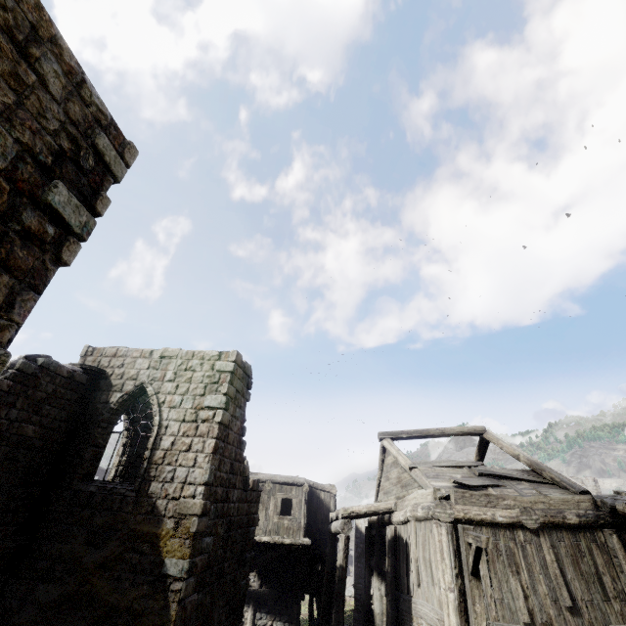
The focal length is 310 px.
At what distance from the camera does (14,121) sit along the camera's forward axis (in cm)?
332

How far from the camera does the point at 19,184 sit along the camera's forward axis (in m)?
3.38

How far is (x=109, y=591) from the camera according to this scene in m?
7.83

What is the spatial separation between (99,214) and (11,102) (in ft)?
4.49

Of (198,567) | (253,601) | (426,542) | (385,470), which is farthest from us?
(253,601)

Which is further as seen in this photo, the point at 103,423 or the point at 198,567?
the point at 103,423

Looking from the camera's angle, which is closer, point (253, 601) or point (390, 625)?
point (390, 625)

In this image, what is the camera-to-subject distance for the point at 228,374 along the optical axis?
34.3ft

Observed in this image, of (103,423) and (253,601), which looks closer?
(103,423)

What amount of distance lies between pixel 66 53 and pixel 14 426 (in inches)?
359

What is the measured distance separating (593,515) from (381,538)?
823 cm

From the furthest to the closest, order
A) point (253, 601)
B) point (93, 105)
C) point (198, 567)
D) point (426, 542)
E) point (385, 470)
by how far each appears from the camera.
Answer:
point (253, 601)
point (385, 470)
point (426, 542)
point (198, 567)
point (93, 105)

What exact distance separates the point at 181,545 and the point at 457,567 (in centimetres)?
724

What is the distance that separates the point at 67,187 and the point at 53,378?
804cm

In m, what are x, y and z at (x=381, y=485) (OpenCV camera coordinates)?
(3.41, 8.53, 15.46)

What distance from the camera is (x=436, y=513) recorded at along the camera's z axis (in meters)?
9.13

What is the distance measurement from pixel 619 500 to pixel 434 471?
499cm

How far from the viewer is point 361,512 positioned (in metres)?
13.0

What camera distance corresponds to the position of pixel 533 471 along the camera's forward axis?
1181 centimetres

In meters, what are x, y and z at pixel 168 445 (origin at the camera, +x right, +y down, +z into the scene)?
(-4.38, 4.03, 9.51)

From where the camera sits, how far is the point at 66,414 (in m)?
9.85

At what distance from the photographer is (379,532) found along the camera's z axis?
14.3 metres

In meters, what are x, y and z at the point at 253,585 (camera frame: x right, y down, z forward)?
(-3.39, 15.62, 17.95)
